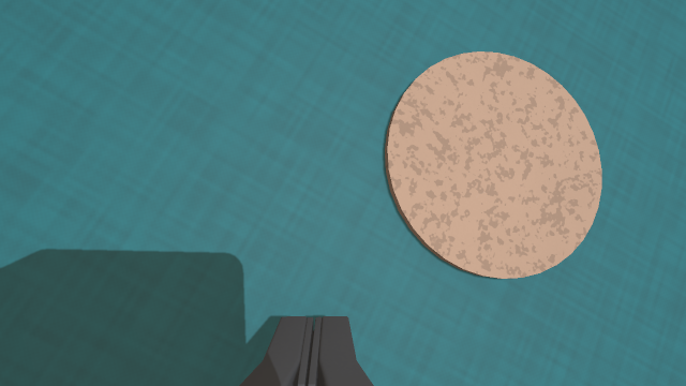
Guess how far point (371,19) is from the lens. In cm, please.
16.2 cm.
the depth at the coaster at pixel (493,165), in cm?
15.6 cm.
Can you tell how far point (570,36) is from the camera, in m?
0.178 m.
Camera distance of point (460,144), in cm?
15.5 cm.
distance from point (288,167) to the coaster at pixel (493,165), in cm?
8.4 cm.
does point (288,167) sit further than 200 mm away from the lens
No.
